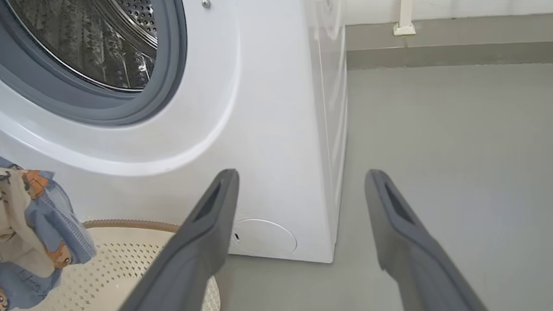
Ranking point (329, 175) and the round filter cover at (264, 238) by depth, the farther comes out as the round filter cover at (264, 238).
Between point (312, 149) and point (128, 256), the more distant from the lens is point (128, 256).
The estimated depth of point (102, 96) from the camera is 45.0 centimeters.
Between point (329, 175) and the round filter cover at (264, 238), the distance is 15.3 centimeters.
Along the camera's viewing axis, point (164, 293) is 6.4 centimeters out.
